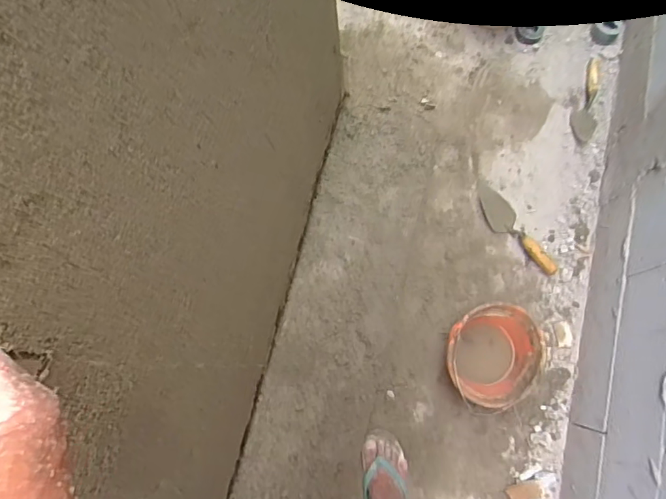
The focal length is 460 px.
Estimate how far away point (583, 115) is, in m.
1.417
